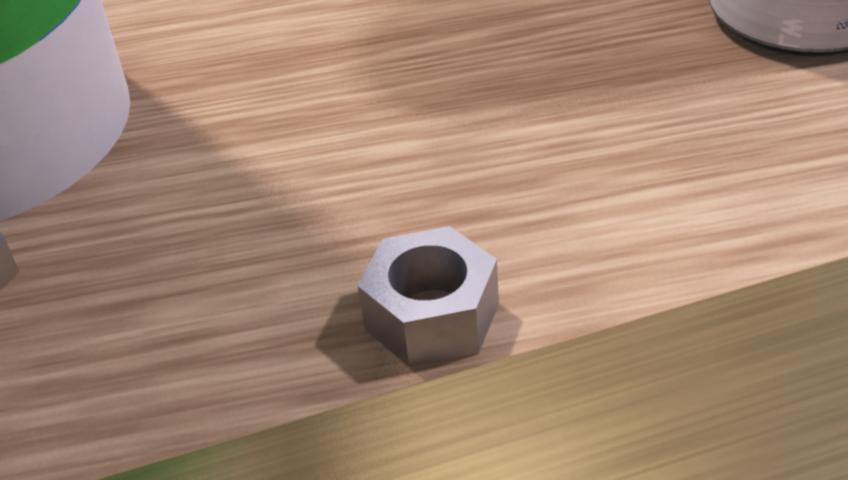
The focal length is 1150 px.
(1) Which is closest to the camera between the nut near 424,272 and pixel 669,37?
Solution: nut near 424,272
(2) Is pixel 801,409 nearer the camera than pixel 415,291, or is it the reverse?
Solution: pixel 801,409
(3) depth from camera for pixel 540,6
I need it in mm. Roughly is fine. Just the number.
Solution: 338
